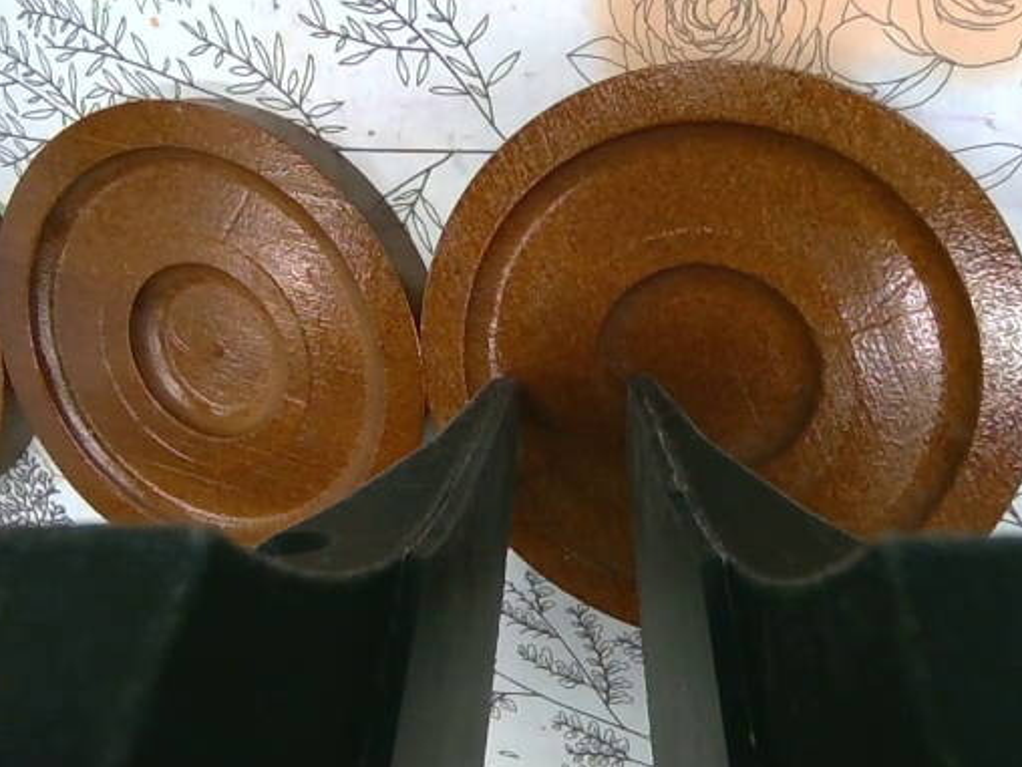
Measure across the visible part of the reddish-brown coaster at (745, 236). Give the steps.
Real size ≈ 10.7 cm
Edges: (431, 396), (1017, 249)
Apparent size = sqrt((1017 - 431)^2 + (396 - 249)^2) = 604 px
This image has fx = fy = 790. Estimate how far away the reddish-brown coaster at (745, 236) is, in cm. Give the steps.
Depth = focal length * real size / apparent size = 790 * 10.7 / 604 = 14.0 cm
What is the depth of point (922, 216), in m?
0.12
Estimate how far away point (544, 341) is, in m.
0.15
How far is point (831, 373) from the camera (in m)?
0.14
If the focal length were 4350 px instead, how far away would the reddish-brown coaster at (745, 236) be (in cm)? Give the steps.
Depth = focal length * real size / apparent size = 4350 * 10.7 / 604 = 77.1 cm
